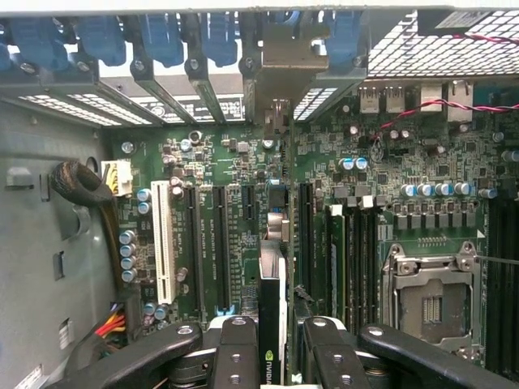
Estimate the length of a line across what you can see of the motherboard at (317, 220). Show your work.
Real size ≈ 27.6 cm
Opposite edges: (119, 203), (488, 236)
Apparent size = sqrt((488 - 119)^2 + (236 - 203)^2) = 370 px
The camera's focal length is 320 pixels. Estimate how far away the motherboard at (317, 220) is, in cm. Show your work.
Distance from the camera = focal length * real size / apparent size = 320 * 27.6 / 370 = 23.9 cm
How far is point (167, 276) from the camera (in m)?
0.220
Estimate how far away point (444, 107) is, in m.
0.205
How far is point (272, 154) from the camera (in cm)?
23.1
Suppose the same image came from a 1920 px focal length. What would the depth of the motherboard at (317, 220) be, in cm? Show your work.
Distance from the camera = focal length * real size / apparent size = 1920 * 27.6 / 370 = 143.2 cm
